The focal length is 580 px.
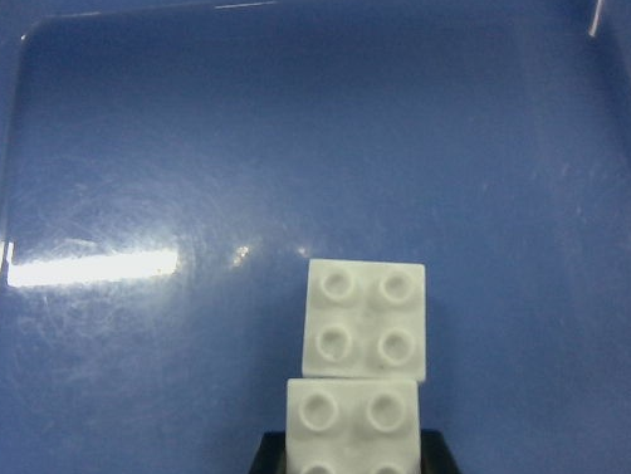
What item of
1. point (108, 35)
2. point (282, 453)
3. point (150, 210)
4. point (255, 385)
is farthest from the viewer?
point (108, 35)

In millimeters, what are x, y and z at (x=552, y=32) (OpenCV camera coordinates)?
(85, -74, 211)

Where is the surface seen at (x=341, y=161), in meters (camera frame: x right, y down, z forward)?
(0.009, -0.025, 0.194)

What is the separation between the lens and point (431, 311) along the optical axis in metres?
0.173

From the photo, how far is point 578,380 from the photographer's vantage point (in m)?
0.164

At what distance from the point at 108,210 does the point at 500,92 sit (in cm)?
13.8

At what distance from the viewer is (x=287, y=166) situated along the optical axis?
0.194 metres

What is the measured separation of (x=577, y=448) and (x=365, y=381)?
0.065m

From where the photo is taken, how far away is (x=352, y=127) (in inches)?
7.83

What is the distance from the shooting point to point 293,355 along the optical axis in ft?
0.557

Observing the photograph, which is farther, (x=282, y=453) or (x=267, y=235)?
(x=267, y=235)

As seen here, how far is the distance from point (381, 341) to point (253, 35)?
5.05 inches

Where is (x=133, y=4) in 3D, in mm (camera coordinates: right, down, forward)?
(-68, -87, 220)

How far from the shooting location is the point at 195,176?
0.194m

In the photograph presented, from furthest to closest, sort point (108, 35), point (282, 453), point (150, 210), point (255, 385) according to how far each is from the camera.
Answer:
point (108, 35) → point (150, 210) → point (255, 385) → point (282, 453)

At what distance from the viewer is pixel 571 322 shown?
0.559 feet

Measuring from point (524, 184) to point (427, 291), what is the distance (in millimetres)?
49

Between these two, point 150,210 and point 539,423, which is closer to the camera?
point 539,423

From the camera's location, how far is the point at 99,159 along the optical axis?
0.199 meters

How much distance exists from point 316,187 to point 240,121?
0.122ft

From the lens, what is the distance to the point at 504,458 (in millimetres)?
157
